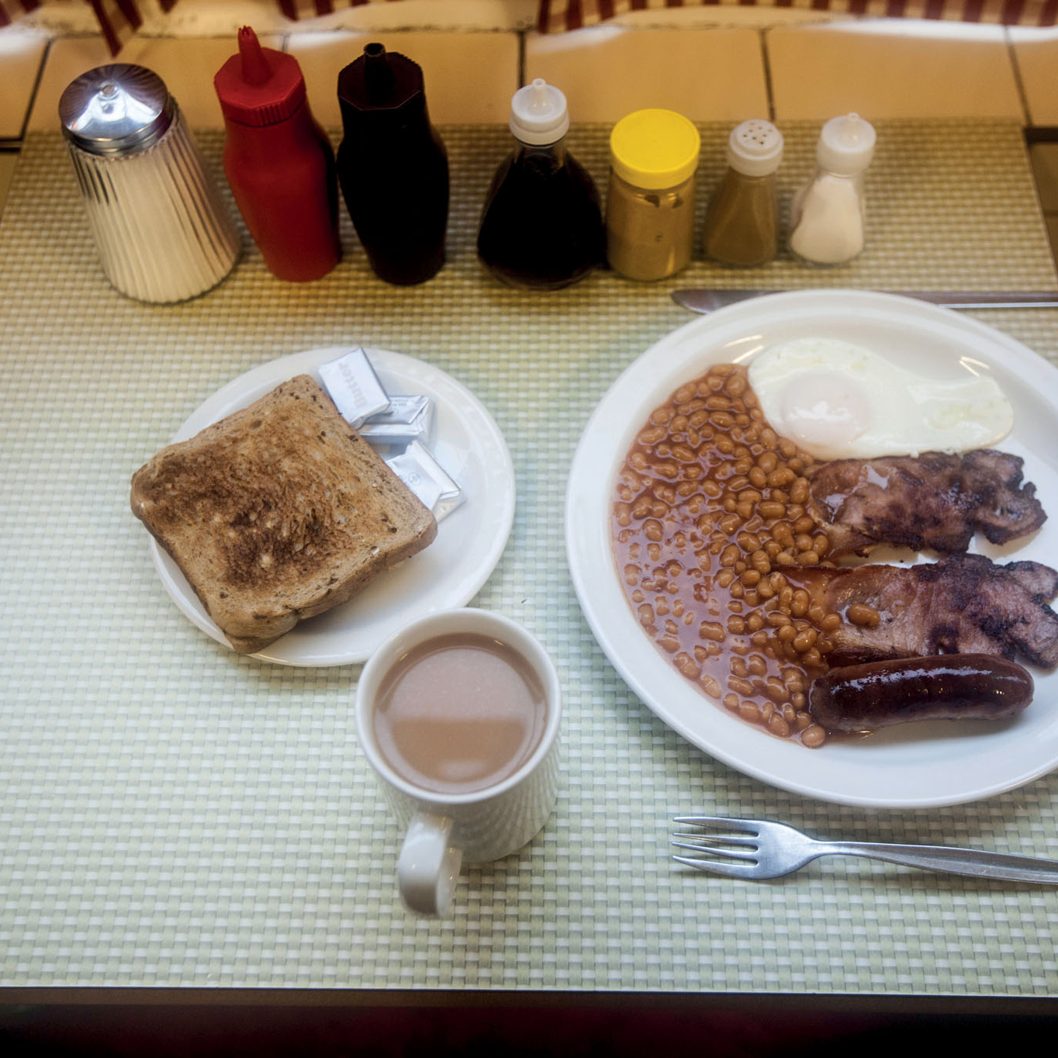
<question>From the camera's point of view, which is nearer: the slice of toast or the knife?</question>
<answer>slice of toast</answer>
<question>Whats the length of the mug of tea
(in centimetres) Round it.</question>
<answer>12</answer>
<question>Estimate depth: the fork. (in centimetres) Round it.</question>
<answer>49</answer>
